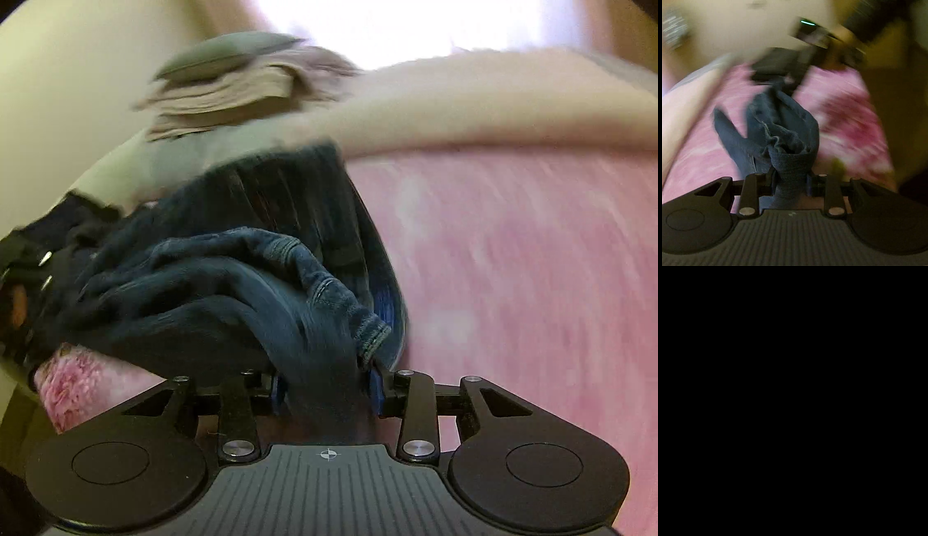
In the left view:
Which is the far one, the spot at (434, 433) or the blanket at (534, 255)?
the blanket at (534, 255)
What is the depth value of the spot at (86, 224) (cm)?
74.3 centimeters
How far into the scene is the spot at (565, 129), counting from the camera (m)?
0.347 meters
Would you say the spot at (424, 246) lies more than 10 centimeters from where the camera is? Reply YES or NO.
YES
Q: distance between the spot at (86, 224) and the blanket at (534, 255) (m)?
1.099 meters
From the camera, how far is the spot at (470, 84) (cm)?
43.2 centimeters
